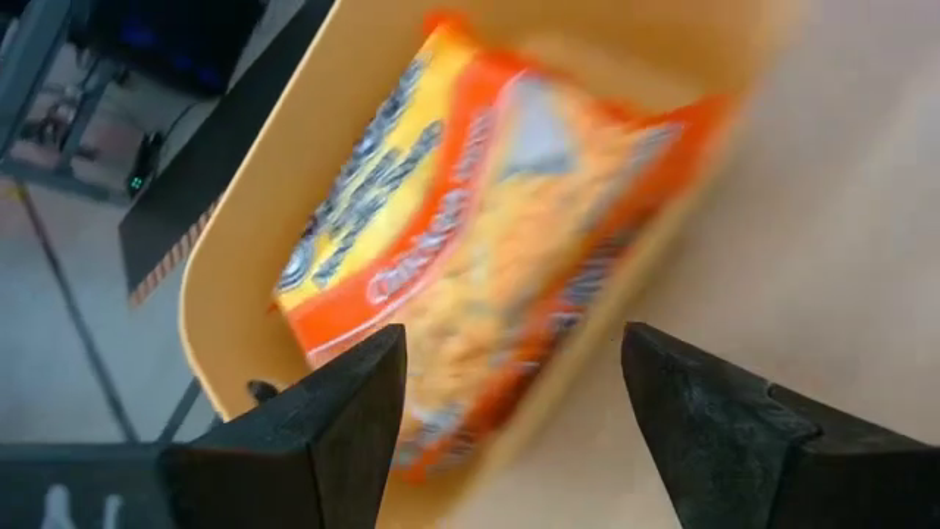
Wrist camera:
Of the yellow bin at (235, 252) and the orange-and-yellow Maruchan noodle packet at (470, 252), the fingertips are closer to the orange-and-yellow Maruchan noodle packet.
